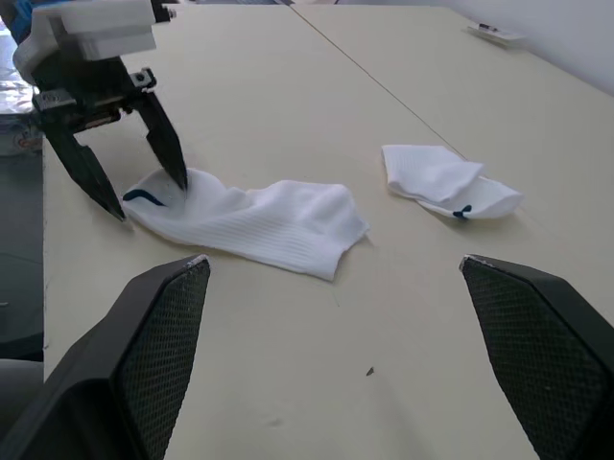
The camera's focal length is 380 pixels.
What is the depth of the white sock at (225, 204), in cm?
29.7
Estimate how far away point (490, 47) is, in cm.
67.9
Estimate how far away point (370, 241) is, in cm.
29.1
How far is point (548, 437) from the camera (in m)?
0.07
